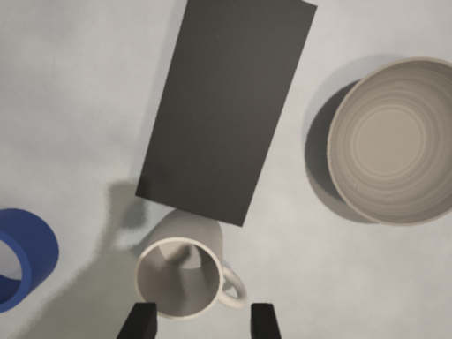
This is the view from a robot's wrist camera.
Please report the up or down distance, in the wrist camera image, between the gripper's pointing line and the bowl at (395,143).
In the tool frame, the bowl's up/down displacement from the approach line is 61 mm up.

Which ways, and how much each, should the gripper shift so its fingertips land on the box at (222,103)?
The gripper-frame move from the fingertips to the box is 5 mm to the right, 99 mm up and 151 mm forward.

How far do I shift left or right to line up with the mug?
For the fingers to line up with the mug, the hand should shift 38 mm to the left.

